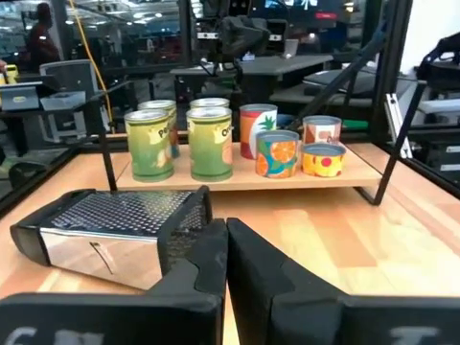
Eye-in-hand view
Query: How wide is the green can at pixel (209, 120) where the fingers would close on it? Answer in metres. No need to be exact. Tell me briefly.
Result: 0.06 meters or so.
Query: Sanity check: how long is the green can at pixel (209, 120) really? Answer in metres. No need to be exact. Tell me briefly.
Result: Probably 0.11 meters.
